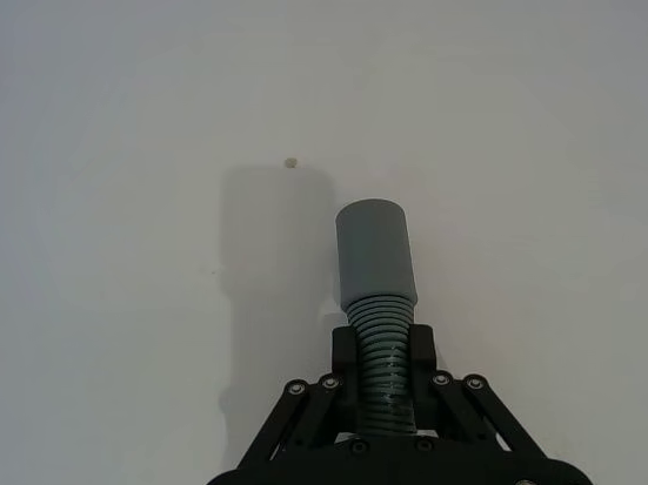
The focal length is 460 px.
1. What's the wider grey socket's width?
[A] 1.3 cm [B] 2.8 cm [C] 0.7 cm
[B] 2.8 cm
